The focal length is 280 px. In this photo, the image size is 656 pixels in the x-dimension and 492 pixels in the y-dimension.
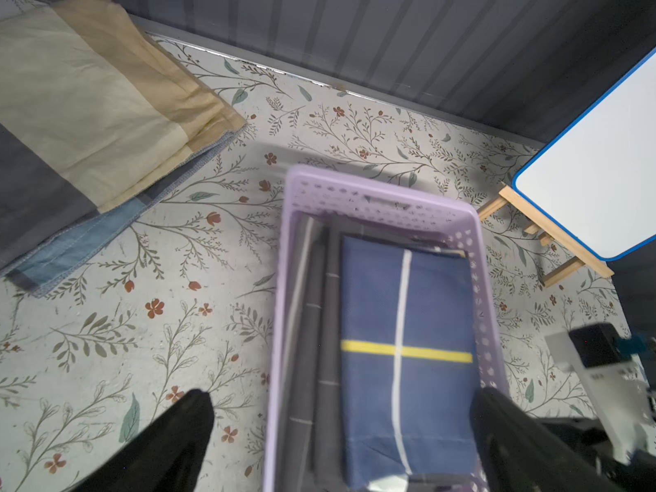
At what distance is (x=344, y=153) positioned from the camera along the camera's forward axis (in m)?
0.417

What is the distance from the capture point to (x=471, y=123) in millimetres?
547

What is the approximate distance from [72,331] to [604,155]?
62.1cm

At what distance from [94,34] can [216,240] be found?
24.5 cm

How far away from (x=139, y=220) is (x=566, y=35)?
2.126ft

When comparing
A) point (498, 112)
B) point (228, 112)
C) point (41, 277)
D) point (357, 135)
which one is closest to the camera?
point (41, 277)

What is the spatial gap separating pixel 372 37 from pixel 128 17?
1.020 ft

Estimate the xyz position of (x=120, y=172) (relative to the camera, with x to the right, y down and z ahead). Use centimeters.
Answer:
(-20.6, -6.9, 28.2)

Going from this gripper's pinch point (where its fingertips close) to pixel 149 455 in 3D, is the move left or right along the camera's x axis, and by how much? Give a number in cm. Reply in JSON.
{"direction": "left", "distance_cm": 4.7}

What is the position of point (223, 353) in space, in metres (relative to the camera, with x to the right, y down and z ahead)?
(-0.107, 0.103, 0.286)

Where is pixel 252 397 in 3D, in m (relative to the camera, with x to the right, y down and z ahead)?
(-0.076, 0.144, 0.283)

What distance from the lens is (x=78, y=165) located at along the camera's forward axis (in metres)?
0.270

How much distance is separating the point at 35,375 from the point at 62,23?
0.328 m

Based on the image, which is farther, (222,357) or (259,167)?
(259,167)

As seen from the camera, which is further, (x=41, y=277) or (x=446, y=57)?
(x=446, y=57)

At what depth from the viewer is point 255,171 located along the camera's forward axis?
0.360m

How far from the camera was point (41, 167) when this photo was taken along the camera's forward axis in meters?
0.260

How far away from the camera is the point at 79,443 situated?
234 mm

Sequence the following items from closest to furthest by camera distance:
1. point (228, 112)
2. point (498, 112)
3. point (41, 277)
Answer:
1. point (41, 277)
2. point (228, 112)
3. point (498, 112)

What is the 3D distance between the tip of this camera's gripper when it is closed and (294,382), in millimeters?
167

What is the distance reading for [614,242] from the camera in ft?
1.283

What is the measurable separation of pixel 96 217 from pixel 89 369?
133 millimetres

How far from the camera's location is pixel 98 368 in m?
0.253

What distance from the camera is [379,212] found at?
332mm

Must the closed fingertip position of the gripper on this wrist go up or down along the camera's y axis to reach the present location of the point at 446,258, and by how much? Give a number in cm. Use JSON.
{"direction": "up", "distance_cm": 3.7}

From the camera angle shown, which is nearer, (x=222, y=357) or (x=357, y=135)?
(x=222, y=357)

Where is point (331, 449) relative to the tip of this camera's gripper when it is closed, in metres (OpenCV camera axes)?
(-0.001, 0.111, 0.139)
